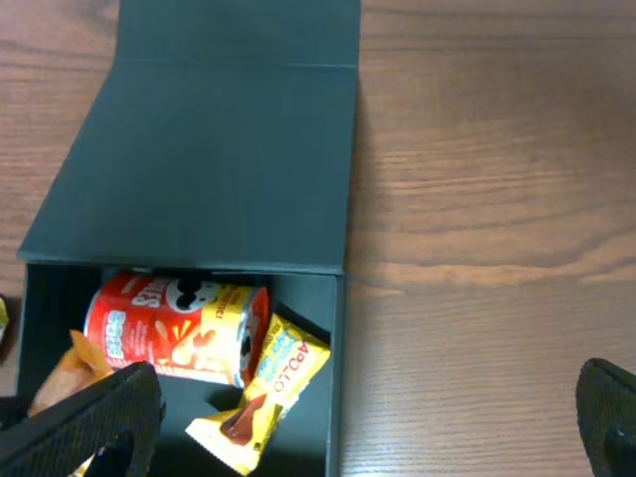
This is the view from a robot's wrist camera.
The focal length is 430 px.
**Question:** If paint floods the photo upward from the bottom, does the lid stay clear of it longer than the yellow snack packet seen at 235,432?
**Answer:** Yes

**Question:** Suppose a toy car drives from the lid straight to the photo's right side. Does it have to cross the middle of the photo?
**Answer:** Yes

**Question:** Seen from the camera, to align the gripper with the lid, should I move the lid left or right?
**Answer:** Right

